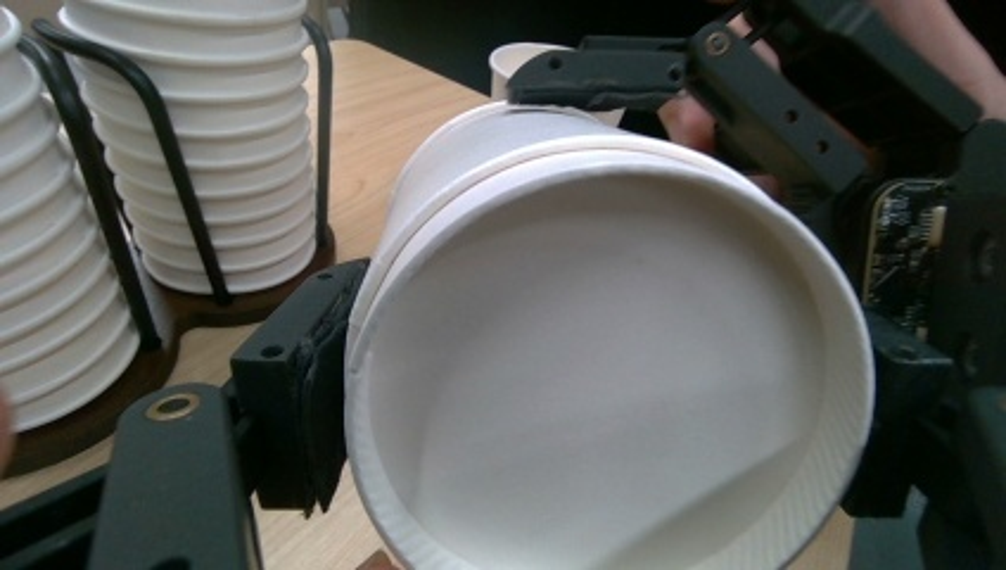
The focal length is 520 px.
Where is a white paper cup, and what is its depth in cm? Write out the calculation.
Position in the image: (608, 369)
Edge pixels: (352, 337), (867, 337)
Span in the image = 867 − 352 = 515 px
Real span ≈ 7.1 cm
Distance = focal length × real span / span in the image = 520 × 7.1 / 515 = 7.2 cm
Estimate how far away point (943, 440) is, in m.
0.068
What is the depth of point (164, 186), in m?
0.214
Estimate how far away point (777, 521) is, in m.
0.080
